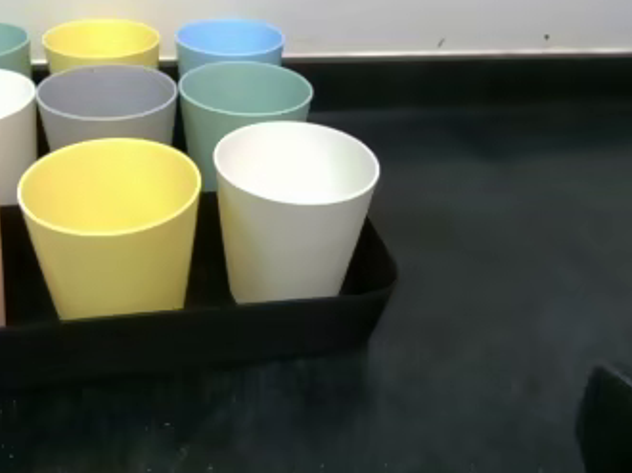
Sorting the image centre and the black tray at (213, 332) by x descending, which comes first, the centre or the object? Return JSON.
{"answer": "the centre"}
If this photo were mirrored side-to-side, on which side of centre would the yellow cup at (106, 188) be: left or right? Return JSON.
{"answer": "right"}
